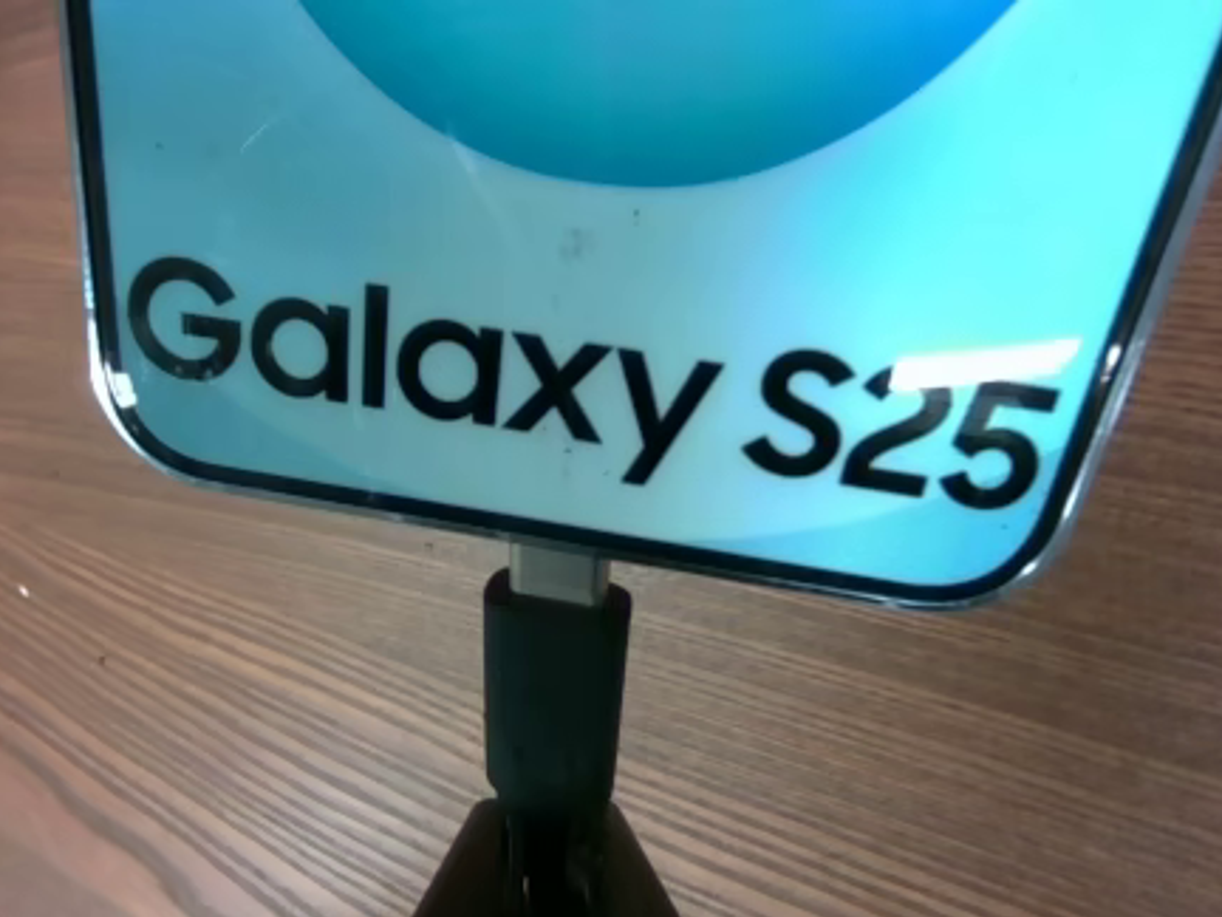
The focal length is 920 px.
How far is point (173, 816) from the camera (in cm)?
38.4
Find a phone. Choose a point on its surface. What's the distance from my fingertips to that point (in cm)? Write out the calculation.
Where the fingertips would meet: pixel (546, 843), depth: about 9.5 cm
Phone: pixel (660, 281), depth: about 5.6 cm
Ahead = object depth - fingertip depth = 5.6 - 9.5 = -3.9 cm
Right of the fingertips: about 0.7 cm
Down from the fingertips: about -4.9 cm
Total distance = sqrt(ahead^2 + right^2 + down^2) = sqrt((-3.9)^2 + 0.7^2 + (-4.9)^2) = 6.3 cm
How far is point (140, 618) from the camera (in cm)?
40.0
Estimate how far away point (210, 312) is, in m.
0.061
